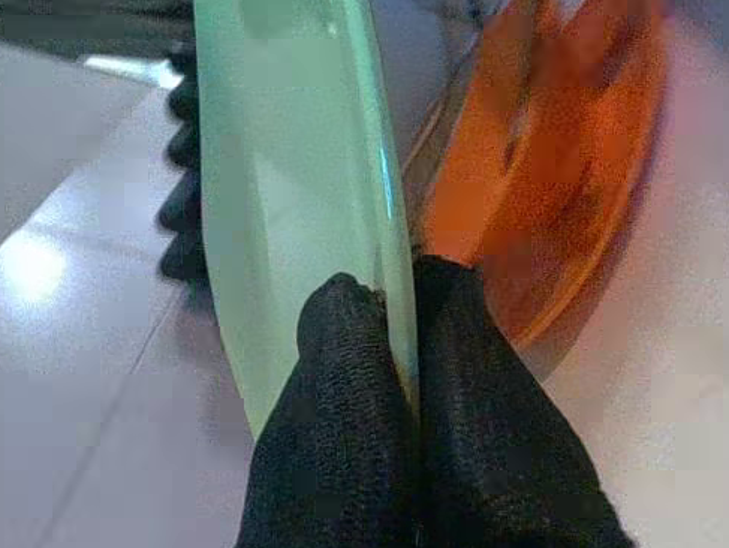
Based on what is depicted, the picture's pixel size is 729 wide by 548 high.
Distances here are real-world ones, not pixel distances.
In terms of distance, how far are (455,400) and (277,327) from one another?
0.420 feet

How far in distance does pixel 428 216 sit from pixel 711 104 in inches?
10.71

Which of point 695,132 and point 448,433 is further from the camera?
point 695,132

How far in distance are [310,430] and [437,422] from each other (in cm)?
1.4

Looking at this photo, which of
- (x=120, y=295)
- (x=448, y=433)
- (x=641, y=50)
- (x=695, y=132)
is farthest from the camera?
(x=120, y=295)

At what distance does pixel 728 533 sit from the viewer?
0.184 metres

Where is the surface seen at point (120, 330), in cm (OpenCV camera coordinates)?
(-36.7, 8.5, 88.8)

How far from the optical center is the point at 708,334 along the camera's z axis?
0.214 metres

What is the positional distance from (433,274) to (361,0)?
0.037 metres

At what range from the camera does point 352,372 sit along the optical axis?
0.224 ft

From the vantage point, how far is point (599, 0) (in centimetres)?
37.2

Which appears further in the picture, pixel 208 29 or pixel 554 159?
pixel 554 159

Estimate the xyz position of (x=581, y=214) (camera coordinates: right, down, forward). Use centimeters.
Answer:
(12.3, -3.3, 34.5)

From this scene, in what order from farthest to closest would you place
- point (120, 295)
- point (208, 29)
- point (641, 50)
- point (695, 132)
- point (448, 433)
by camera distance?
point (120, 295), point (641, 50), point (695, 132), point (208, 29), point (448, 433)

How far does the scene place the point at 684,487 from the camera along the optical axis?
0.678ft

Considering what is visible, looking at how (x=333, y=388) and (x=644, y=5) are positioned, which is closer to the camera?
(x=333, y=388)

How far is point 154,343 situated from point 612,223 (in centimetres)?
73.8

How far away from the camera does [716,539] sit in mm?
189

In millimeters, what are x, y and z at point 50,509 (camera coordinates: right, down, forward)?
(-364, 273, 684)

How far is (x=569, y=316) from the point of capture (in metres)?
0.337

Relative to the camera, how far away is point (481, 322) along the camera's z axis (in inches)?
2.92

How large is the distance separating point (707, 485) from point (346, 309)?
0.176 m

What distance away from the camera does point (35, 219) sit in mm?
1011
